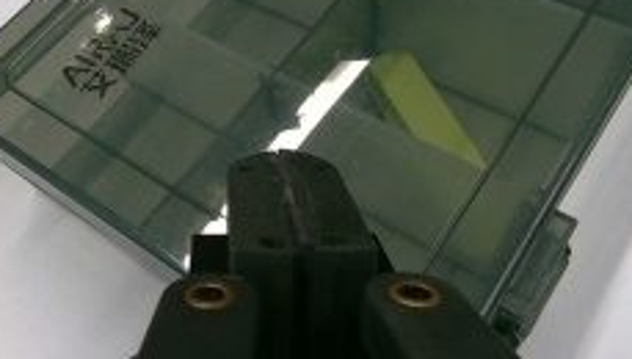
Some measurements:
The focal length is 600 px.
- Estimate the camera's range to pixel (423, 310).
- 2.9 inches
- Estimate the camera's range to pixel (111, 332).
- 6.0 inches
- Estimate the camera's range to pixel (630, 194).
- 6.6 inches
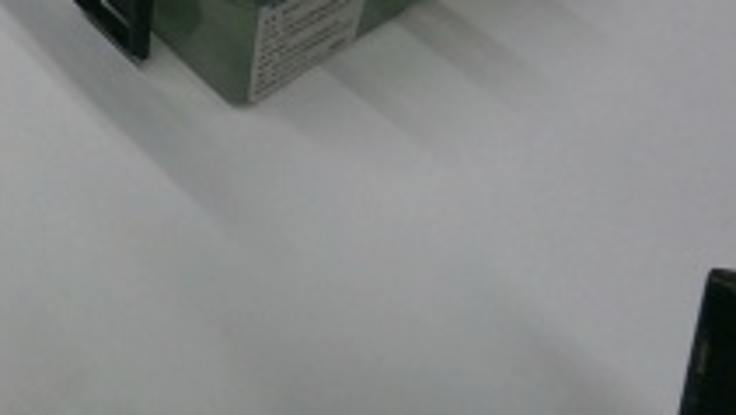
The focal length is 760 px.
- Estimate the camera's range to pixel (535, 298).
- 6.4 inches
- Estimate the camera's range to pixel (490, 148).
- 7.3 inches
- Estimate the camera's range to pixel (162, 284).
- 5.7 inches
